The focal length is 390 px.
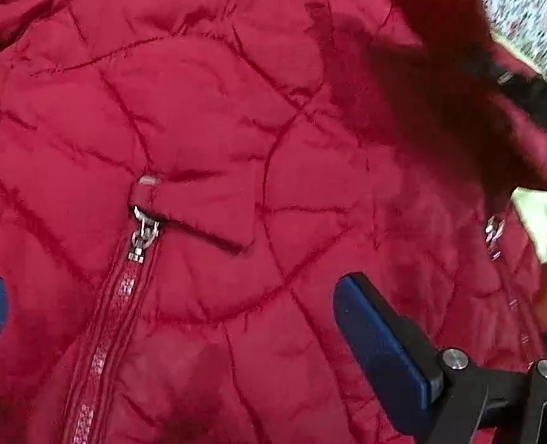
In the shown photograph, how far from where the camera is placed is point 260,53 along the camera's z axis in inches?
8.79

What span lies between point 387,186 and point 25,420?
9.64 inches

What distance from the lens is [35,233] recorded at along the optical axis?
13.0 centimetres

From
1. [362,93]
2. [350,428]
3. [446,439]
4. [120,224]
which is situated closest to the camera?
[446,439]

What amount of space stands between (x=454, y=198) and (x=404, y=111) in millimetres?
86

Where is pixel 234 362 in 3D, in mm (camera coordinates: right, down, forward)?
(-14, 62, 164)

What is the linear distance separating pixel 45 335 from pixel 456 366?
13.2cm

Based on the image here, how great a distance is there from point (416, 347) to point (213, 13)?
21.0cm

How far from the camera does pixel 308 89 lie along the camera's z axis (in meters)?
0.243

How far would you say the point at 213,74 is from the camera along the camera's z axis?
200 mm

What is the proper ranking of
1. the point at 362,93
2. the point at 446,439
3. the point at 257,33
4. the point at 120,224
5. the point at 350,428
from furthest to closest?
the point at 362,93 → the point at 257,33 → the point at 350,428 → the point at 120,224 → the point at 446,439

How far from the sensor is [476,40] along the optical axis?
21.4 cm

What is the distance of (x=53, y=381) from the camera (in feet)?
0.393

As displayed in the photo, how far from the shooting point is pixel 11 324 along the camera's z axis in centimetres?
11.2

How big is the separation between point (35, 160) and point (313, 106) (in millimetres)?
168

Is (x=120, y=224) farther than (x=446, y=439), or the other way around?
(x=120, y=224)

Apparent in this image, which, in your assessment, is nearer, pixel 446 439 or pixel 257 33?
pixel 446 439

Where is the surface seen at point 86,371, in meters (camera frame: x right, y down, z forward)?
(-0.068, 0.061, 0.131)

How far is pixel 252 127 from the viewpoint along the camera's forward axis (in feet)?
0.672

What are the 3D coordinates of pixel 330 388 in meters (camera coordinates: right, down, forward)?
(0.034, 0.086, 0.189)

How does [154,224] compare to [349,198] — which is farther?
[349,198]

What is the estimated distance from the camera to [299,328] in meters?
0.186
